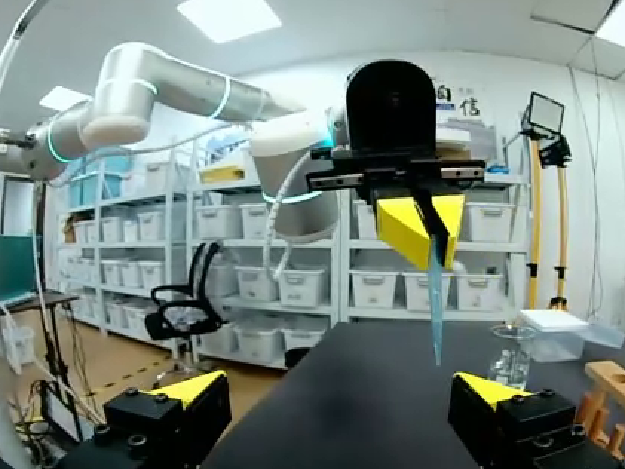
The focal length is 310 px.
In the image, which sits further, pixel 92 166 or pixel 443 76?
pixel 92 166

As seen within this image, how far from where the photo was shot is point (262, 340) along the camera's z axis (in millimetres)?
2008

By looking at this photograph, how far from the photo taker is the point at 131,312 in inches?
99.53

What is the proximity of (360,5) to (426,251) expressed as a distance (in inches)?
94.76

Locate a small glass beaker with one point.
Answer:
(511,361)

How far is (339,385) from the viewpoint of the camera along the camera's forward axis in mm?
392

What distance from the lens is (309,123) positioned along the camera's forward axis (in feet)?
1.260

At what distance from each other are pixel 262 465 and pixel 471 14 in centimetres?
262.7

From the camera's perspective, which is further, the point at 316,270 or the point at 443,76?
the point at 443,76

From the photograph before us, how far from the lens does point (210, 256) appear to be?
5.917 feet

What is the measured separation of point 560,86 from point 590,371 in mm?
2920

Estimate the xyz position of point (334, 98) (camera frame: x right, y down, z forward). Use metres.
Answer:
(0.169, -1.167, 2.507)

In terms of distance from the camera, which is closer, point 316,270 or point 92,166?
point 316,270

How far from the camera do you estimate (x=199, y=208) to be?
220.3 centimetres

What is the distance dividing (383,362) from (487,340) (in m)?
0.245

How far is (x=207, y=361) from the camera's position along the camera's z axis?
2268 millimetres

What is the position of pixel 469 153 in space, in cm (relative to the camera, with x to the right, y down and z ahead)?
(108.5, -59.5, 195.8)

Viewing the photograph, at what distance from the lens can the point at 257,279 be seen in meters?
2.042
